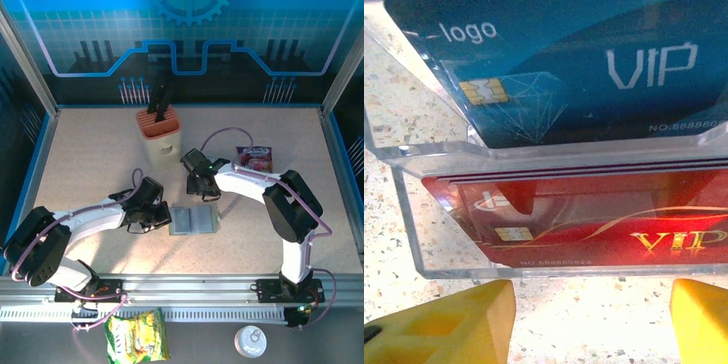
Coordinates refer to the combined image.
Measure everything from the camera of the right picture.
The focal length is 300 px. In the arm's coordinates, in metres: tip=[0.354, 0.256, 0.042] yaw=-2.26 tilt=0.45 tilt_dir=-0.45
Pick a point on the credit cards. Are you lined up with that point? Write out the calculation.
Credit cards: pixel (632, 224)
Spot straight below the gripper: (600, 267)
Offset right in the picture ~ 0.013 m
Offset up in the picture ~ 0.024 m
Picture right, in the arm's axes = (cos(yaw), sin(yaw)) = (cos(-2.26), sin(-2.26)) = (-0.636, -0.772)
Picture up, in the arm's axes = (-sin(yaw), cos(yaw)) = (0.772, -0.636)
Move = offset right * picture right + offset up * picture up = 0.013 * (-0.636, -0.772) + 0.024 * (0.772, -0.636) = (0.010, -0.025) m
New position = tip + move = (0.354, 0.256) + (0.010, -0.025) = (0.364, 0.231) m
Distance to move = sqrt(0.010**2 + (-0.025)**2) = 0.027 m
Lined up (within 0.02 m)? 0.027 >= 0.02, so no
